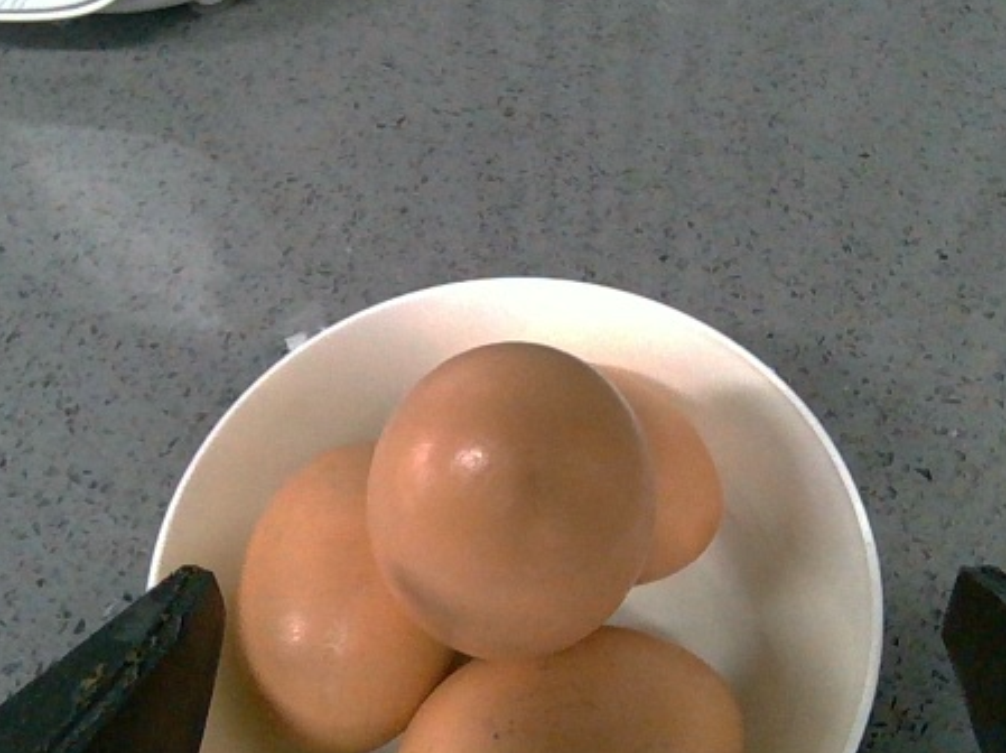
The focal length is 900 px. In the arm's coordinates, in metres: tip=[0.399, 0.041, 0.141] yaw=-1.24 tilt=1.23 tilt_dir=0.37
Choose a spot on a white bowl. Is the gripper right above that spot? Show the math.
White bowl: at (776, 606)
Where the gripper would land: (572, 713)
Gap right in the picture ≈ 0.037 m
Gap up in the picture ≈ 0.025 m
Picture right, in the arm's axes = (cos(yaw), sin(yaw)) = (cos(-1.24), sin(-1.24)) = (0.325, -0.946)
Picture up, in the arm's axes = (-sin(yaw), cos(yaw)) = (0.946, 0.325)
Move = gap right * picture right + gap up * picture up = 0.037 * (0.325, -0.946) + 0.025 * (0.946, 0.325) = (0.036, -0.027) m
Target = tip + move = (0.399, 0.041) + (0.036, -0.027) = (0.435, 0.014) m
Length of the move = sqrt(0.036^2 + (-0.027)^2) = 0.045 m
Lined up (within 0.02 m)? 0.045 >= 0.02, so no
